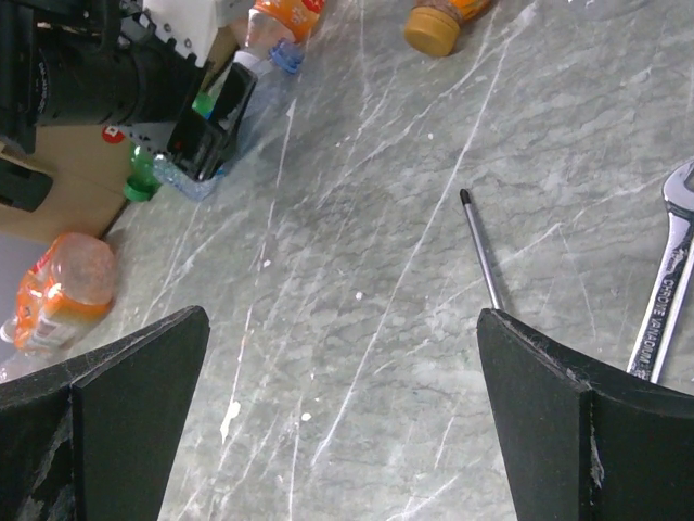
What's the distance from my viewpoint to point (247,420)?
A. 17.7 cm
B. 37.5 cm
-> B
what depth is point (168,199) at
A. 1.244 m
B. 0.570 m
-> B
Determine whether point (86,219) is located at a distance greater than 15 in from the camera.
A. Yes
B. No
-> A
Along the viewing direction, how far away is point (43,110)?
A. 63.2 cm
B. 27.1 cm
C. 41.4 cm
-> B
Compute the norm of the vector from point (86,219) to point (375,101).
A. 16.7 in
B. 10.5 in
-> A
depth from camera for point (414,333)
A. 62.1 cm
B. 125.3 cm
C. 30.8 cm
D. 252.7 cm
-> C
